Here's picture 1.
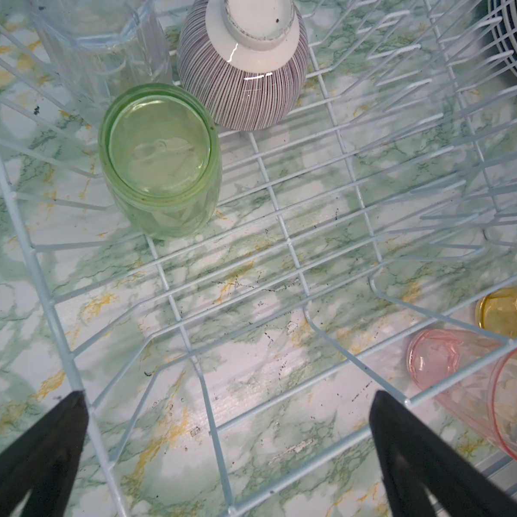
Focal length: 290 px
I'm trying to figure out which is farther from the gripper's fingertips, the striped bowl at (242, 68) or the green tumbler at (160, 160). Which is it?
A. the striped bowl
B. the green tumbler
A.
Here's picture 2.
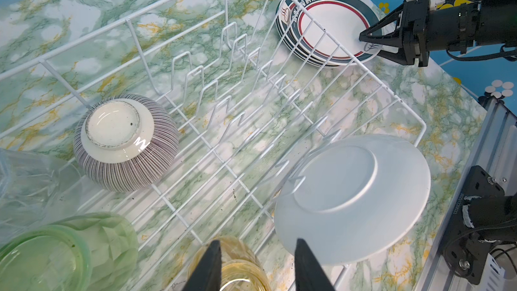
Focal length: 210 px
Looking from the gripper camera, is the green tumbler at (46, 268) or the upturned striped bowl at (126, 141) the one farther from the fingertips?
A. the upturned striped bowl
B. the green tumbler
A.
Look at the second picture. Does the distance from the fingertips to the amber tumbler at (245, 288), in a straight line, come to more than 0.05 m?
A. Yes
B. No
A.
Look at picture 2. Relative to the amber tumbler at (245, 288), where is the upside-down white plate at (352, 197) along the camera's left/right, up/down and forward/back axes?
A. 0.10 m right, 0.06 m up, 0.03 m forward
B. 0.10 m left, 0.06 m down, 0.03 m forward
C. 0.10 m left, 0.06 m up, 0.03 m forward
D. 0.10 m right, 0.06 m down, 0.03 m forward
A.
